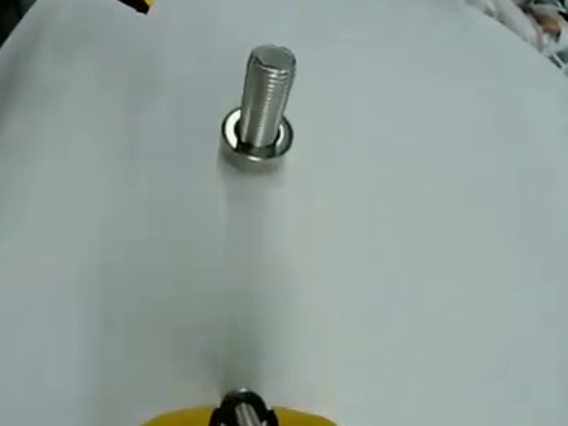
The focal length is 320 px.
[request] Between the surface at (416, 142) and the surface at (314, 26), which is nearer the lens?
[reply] The surface at (416, 142).
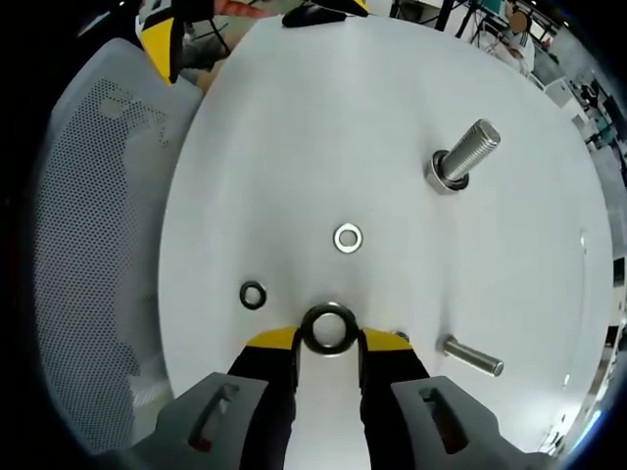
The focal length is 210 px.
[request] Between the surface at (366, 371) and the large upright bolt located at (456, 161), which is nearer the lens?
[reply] The surface at (366, 371).
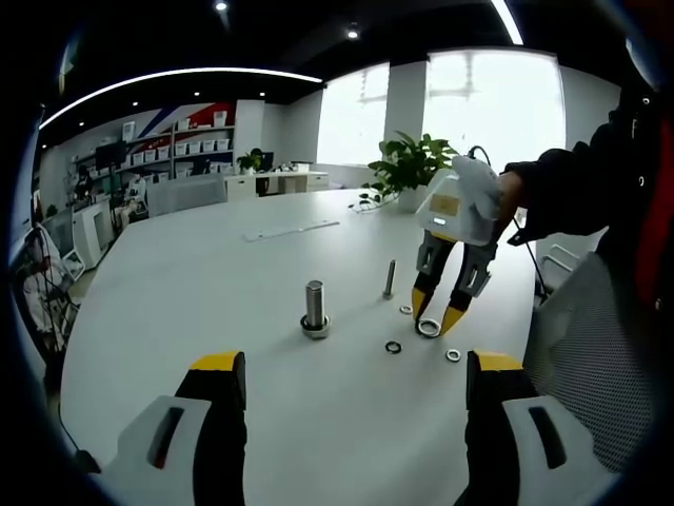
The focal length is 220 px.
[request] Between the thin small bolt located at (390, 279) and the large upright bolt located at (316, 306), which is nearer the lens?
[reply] The large upright bolt.
